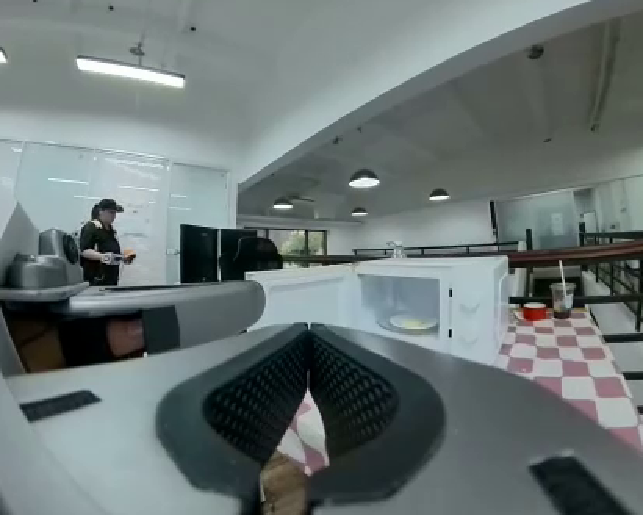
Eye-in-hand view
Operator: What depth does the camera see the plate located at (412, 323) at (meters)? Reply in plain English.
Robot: The plate located at (412, 323) has a depth from the camera of 0.75 metres.
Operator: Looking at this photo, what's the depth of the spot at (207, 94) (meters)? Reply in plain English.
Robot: Along the camera's viewing axis, the spot at (207, 94) is 3.00 metres out.
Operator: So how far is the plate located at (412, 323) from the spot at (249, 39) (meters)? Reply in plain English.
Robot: As the crow flies, the plate located at (412, 323) to the spot at (249, 39) is 3.48 metres.
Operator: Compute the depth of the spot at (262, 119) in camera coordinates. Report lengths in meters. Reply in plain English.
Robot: Seen from the camera, the spot at (262, 119) lies at a depth of 3.02 metres.
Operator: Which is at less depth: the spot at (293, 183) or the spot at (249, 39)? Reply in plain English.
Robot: Out of the spot at (293, 183) and the spot at (249, 39), closest to the camera is the spot at (249, 39).
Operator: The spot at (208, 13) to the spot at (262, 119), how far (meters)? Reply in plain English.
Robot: Measured point to point, the spot at (208, 13) and the spot at (262, 119) are 1.61 metres apart.
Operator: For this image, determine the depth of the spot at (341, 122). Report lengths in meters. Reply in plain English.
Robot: The depth of the spot at (341, 122) is 1.83 metres.
